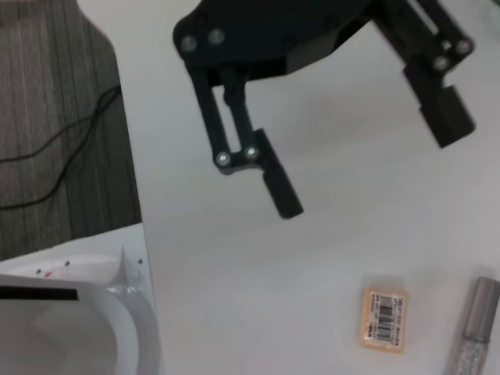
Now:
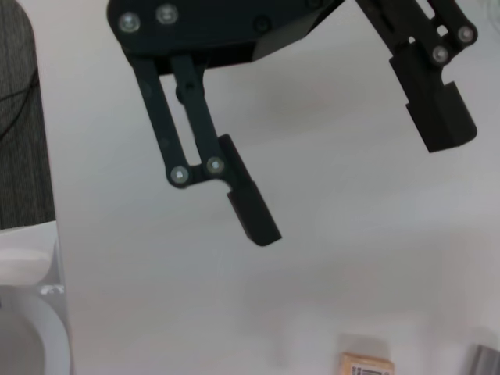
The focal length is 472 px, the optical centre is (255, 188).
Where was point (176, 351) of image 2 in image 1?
[234, 290]
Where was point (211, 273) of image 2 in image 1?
[259, 229]
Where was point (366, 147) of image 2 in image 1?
[381, 126]
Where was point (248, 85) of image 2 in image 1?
[285, 83]
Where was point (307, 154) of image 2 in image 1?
[333, 134]
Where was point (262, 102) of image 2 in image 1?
[296, 96]
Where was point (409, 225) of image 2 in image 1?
[419, 185]
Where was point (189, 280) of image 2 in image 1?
[243, 236]
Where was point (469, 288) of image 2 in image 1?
[470, 233]
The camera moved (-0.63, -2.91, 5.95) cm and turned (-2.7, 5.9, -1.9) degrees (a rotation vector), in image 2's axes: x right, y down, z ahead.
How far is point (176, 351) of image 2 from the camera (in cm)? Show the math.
Match in image 1: (234, 290)
Lens distortion: small
Corrected for the turn = (234, 290) rotated by (2.7, -5.9, 1.9) degrees = (182, 266)
Disparity in y = 266 − 351 = -85 px
Pixels from centre = 266 − 188 = 78 px
Depth = (focal length × move down − pixels from centre × move ahead) / disparity = (472 × (-2.91) − 78 × 5.95) / (-85) = (-1373.52 − 464.1) / (-85) = -1837.62 / (-85) = 21.6 cm
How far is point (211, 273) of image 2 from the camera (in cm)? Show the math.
Match in image 1: (259, 229)
Lens distortion: small
Corrected for the turn = (259, 229) rotated by (2.7, -5.9, 1.9) degrees = (209, 206)
Disparity in y = 206 − 273 = -67 px
Pixels from centre = 206 − 188 = 18 px
Depth = (focal length × move down − pixels from centre × move ahead) / disparity = (472 × (-2.91) − 18 × 5.95) / (-67) = (-1373.52 − 107.1) / (-67) = -1480.62 / (-67) = 22.1 cm
